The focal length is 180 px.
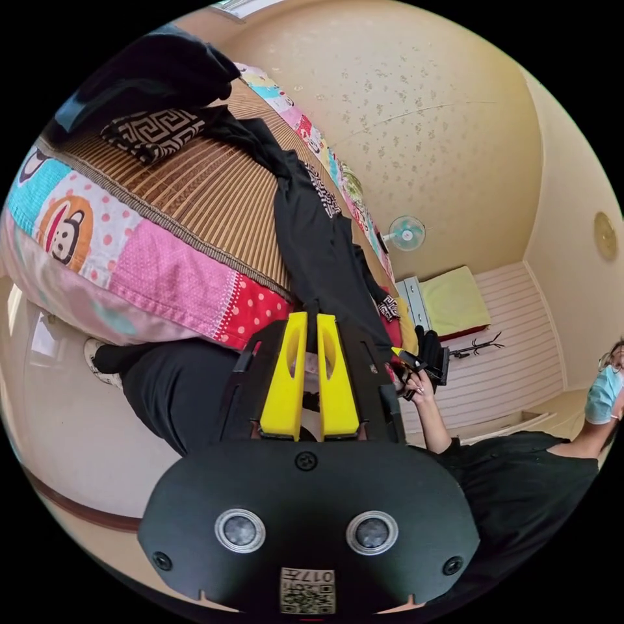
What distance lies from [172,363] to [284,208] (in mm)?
303

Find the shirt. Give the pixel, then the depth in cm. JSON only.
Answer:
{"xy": [318, 240], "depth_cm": 40.2}

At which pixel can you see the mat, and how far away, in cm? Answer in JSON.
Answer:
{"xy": [195, 188], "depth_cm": 17.1}

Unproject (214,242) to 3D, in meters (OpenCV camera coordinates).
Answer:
(-0.123, -0.091, 0.190)

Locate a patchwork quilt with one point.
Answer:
[130,260]

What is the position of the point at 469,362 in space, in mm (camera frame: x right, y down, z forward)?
(2263, 664, 2087)

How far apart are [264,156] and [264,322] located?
14.33 inches

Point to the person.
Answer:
(520, 481)

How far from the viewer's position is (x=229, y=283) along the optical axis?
0.196 meters

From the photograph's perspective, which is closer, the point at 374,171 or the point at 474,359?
the point at 374,171

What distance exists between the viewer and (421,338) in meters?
0.985

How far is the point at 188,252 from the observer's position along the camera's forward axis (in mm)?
156

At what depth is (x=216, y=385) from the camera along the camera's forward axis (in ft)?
0.612

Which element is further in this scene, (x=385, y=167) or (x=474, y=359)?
(x=474, y=359)

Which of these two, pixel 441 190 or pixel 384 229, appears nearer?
pixel 441 190

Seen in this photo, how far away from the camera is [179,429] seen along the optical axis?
0.525 feet

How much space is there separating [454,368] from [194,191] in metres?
3.127

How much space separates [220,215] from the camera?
204 mm

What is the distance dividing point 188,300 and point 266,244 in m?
0.154

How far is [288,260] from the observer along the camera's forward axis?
27.0cm

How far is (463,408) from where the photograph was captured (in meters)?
1.928
